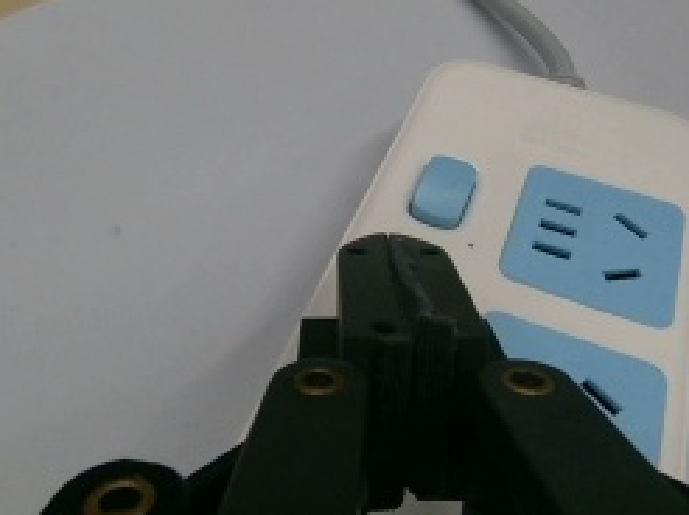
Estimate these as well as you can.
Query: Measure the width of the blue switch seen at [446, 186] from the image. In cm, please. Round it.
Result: 1
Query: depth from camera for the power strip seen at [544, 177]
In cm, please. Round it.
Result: 14
